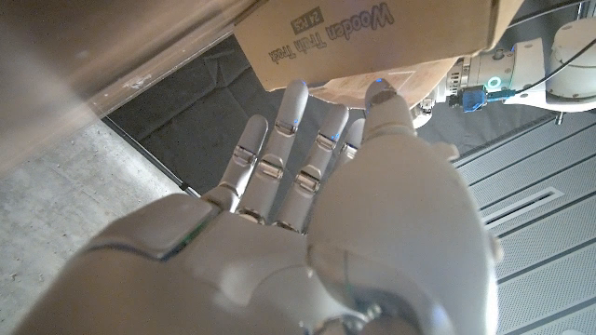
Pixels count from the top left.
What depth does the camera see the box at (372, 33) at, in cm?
~12.1 centimetres
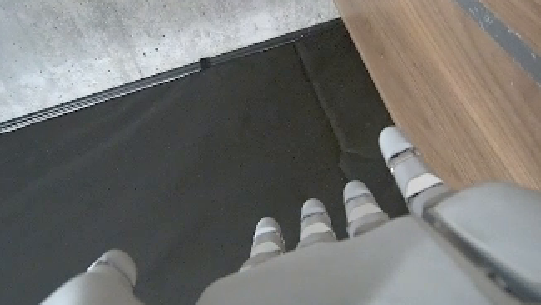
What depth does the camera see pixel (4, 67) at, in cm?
~86.3 centimetres
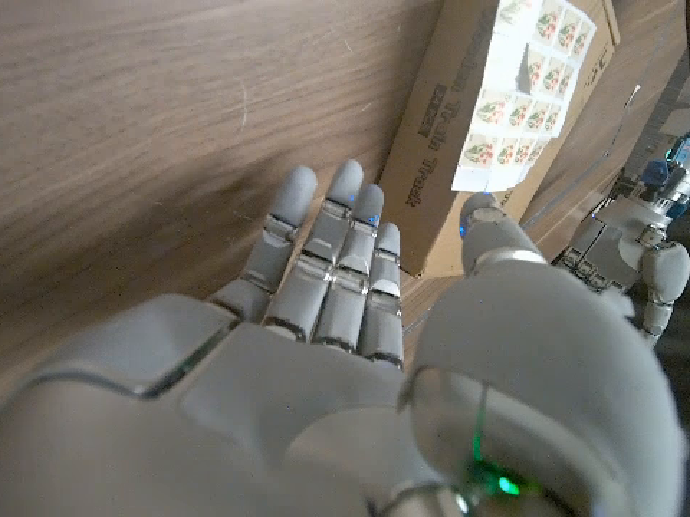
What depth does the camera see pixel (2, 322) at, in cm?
~15.3 centimetres
